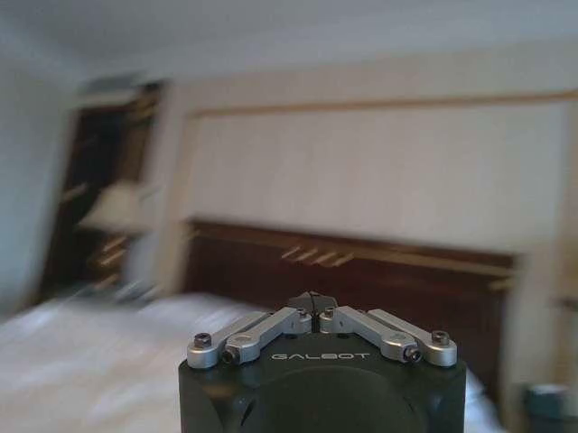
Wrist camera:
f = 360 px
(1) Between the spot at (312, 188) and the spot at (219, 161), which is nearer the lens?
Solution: The spot at (312, 188)
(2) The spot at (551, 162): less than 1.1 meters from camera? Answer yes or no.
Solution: No
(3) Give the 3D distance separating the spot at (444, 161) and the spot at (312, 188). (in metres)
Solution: Approx. 0.75 meters
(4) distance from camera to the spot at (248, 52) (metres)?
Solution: Approx. 2.56 meters
